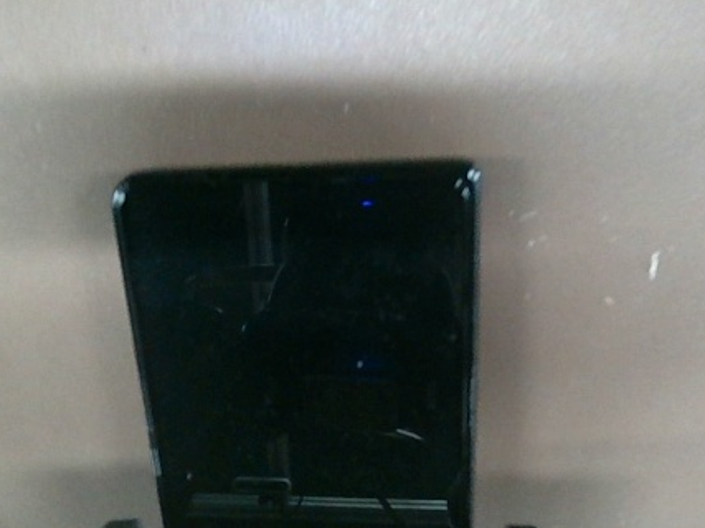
From where this photo was taken, how far away is point (511,103)? (Unit: inches) Roughly is fine. -> 5 inches
From the black phone at (301,373), how far is point (694,225)? (Unit: inches) Roughly is fine. -> 3 inches
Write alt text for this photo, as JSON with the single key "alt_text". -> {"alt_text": "A glossy black object with rounded corners against a brownish surface"}
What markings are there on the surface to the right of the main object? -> There are a few small whitish flecks or scuffs on it.
Report the depth value at the black phone at (301,373). (Unit: inches) Roughly is fine. -> 5 inches
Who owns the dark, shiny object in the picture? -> I can't tell who owns it from the photo.
Does point (246,525) lie beyond 10 inches of the camera? -> no
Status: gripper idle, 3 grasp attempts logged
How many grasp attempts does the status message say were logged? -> The status message says 3 grasp attempts were logged.
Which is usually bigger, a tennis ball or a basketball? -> A basketball is bigger than a tennis ball.
